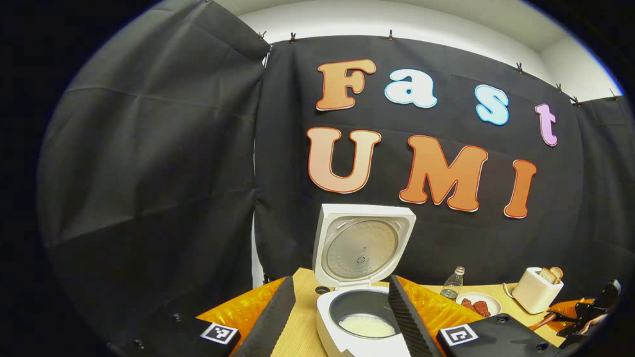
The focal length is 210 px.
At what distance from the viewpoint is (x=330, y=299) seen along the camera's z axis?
1.345 ft

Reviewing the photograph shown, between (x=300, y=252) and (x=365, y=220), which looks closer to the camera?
(x=365, y=220)

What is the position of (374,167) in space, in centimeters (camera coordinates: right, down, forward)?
(23.2, -5.4, 82.0)

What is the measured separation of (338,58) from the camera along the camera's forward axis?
2.826 ft

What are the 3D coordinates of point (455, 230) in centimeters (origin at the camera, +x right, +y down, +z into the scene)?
(58.3, 24.1, 70.4)

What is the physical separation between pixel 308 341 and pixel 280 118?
101.5 cm

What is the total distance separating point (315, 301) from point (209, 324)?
66.2cm

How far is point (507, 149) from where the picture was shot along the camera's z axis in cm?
61.1

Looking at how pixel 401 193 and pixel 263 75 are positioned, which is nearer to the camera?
pixel 401 193

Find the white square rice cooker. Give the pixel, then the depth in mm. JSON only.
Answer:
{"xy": [363, 346], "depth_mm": 238}

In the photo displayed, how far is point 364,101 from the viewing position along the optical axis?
828mm

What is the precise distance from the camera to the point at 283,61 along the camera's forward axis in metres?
0.946

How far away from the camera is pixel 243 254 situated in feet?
3.033

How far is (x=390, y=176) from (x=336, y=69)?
635mm

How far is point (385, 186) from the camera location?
808mm

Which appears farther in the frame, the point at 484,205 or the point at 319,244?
the point at 484,205

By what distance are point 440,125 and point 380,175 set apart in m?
0.363

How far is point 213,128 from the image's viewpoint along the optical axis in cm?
72.6
